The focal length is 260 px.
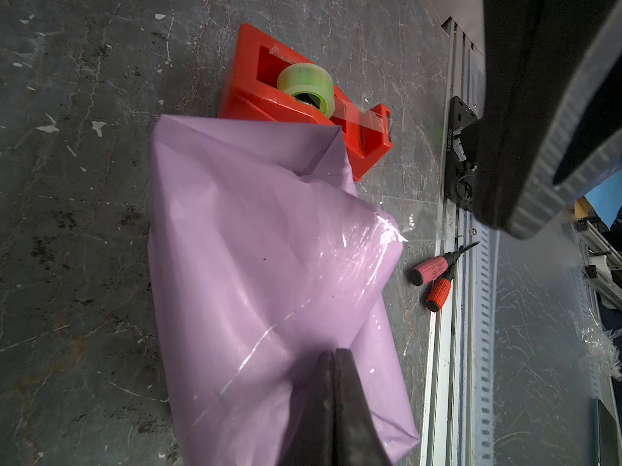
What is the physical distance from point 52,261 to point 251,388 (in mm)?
162

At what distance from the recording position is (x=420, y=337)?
293 mm

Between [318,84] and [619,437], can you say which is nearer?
[318,84]

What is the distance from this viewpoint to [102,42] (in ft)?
0.678

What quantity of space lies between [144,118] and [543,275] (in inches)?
25.66

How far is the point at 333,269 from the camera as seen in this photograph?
9.2cm

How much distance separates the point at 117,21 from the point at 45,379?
0.238 metres

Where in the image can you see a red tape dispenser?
(270, 101)

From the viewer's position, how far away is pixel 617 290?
0.605 meters

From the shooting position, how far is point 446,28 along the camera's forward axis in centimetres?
52.0

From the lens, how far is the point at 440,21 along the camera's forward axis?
19.69 inches

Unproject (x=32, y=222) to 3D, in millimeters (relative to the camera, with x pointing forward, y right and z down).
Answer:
(171, -163, -6)

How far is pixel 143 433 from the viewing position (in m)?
0.175

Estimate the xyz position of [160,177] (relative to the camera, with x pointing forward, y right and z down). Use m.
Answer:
(0.086, -0.046, -0.016)

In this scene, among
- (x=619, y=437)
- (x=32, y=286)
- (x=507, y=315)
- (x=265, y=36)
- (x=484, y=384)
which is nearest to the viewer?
(x=32, y=286)

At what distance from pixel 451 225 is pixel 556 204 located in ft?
1.096

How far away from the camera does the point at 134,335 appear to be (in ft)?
0.597

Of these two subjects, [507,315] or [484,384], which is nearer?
[484,384]
